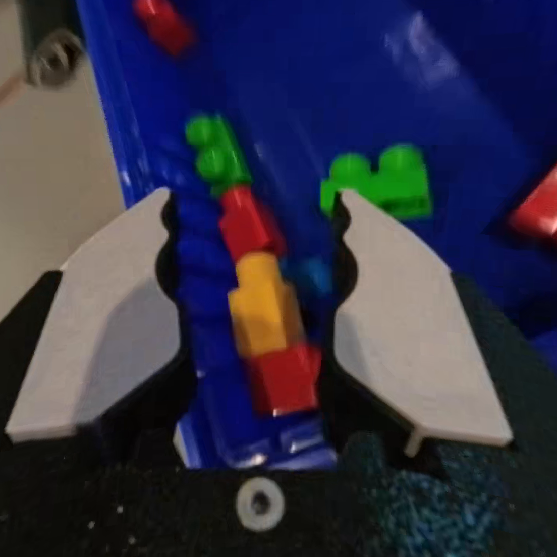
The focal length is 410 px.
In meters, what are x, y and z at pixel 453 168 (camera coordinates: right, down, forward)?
(0.113, -0.073, 0.262)

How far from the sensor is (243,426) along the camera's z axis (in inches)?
8.62

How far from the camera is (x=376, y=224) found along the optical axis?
110 millimetres

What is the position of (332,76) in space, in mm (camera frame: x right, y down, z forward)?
(43, -163, 306)

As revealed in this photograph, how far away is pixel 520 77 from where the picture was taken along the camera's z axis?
0.250 m

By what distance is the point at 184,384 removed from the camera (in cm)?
7.6

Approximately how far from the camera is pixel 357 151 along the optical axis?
0.291m

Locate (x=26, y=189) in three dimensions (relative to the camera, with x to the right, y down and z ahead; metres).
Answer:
(-0.294, -0.106, 0.447)

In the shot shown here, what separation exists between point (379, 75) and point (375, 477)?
300 mm

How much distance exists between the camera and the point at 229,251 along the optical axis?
290 millimetres

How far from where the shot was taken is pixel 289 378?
0.222 meters

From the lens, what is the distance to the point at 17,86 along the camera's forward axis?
1.612ft

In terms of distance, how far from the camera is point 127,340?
0.076m
